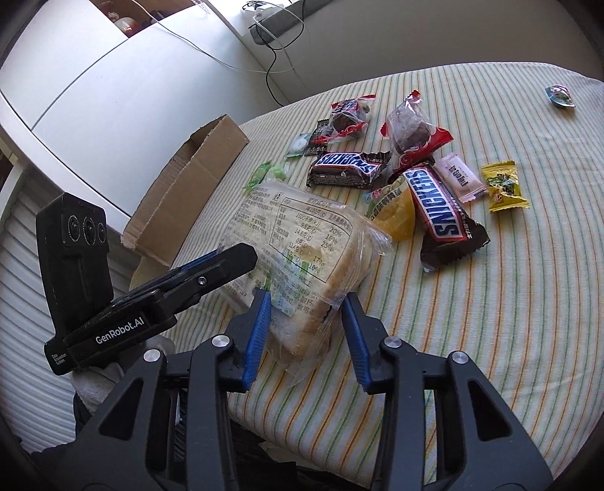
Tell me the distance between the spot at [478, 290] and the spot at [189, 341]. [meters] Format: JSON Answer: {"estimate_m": 0.231}
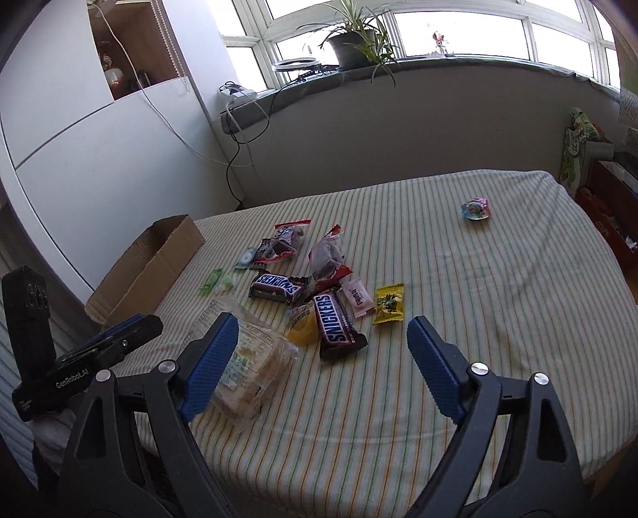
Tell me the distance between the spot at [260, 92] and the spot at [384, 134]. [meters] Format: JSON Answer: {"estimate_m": 0.907}
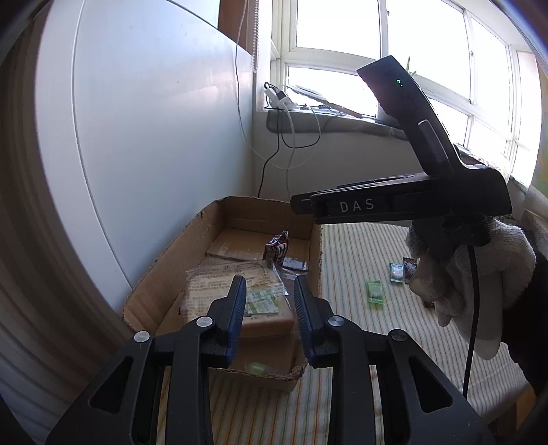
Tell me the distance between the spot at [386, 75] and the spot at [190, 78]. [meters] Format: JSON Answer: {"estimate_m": 0.284}
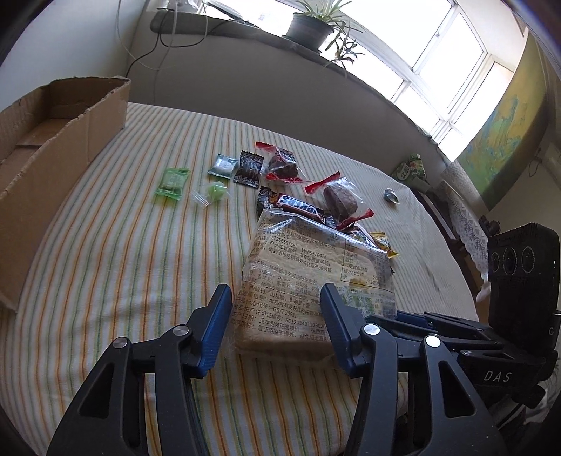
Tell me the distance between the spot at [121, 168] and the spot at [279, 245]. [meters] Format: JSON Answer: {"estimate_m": 0.167}
